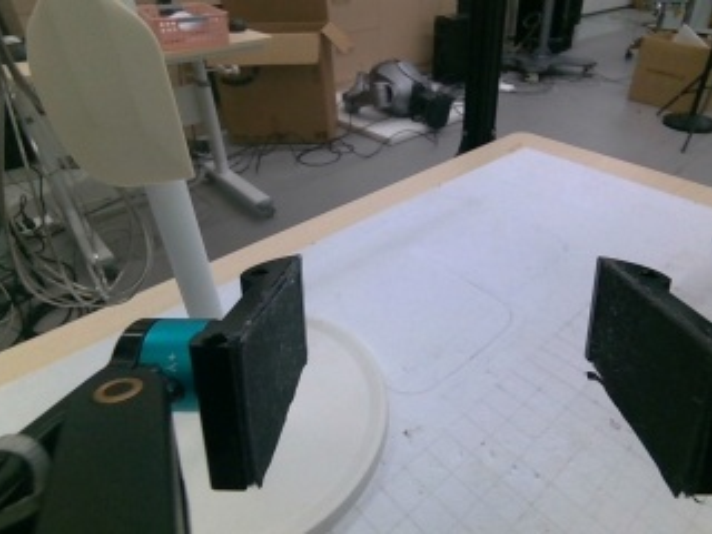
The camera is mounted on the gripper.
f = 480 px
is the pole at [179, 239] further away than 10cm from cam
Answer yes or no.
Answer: yes
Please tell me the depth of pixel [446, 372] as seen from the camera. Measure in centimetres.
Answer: Depth: 36.9cm.
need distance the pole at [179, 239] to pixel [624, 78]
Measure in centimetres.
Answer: Looks like 375.6cm.
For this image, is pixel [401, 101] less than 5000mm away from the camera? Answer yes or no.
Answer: yes
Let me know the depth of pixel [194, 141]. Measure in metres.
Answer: The camera is 2.406m from pixel [194, 141].
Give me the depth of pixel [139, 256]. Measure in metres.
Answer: Its depth is about 1.703m.
